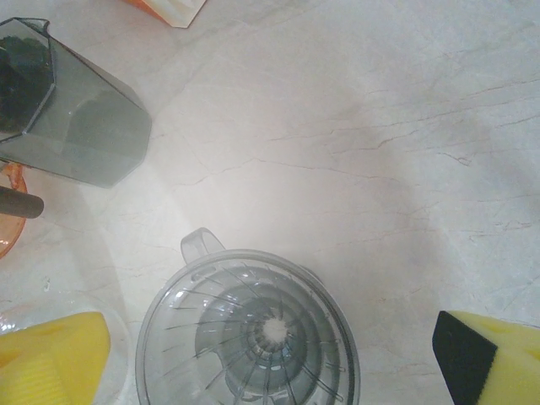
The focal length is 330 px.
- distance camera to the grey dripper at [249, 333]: 220mm
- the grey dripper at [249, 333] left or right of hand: left
